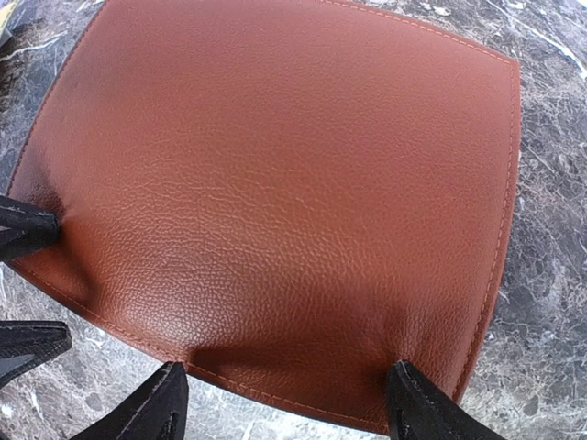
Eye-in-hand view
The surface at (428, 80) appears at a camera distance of 0.108 m.
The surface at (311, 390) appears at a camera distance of 0.095 m.
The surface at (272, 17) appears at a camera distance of 0.119 m.
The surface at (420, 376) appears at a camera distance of 0.078 m.
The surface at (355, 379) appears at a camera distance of 0.094 m.
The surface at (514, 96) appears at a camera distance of 0.105 m.
